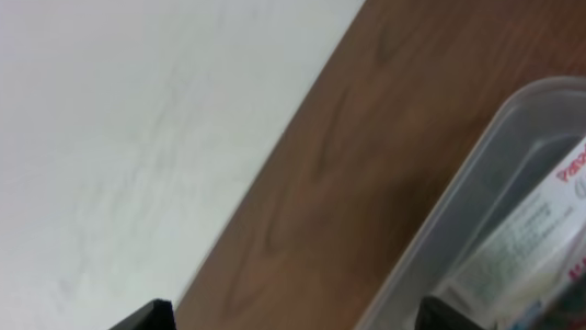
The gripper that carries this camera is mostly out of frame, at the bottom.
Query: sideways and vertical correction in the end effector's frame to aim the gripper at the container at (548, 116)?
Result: 11.4 centimetres right and 3.4 centimetres up
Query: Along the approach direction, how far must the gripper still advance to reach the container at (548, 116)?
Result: 8.1 centimetres
